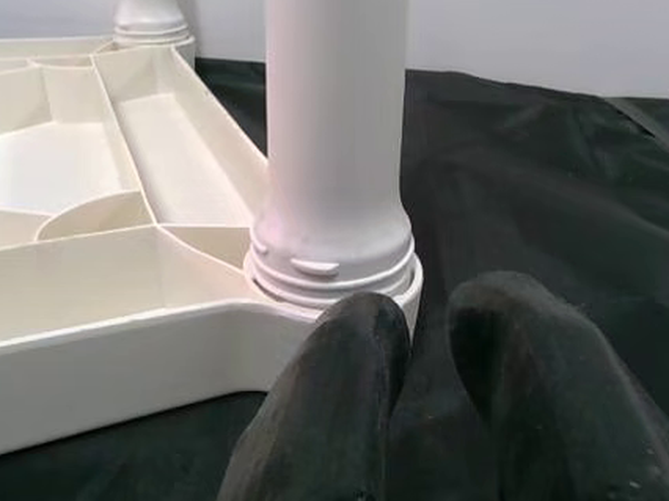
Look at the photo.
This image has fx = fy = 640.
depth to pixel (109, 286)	18.9 centimetres.
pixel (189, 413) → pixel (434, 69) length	39.5 centimetres.
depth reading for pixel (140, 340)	15.6 centimetres.
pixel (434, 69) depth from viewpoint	50.3 centimetres.
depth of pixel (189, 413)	17.9 centimetres.
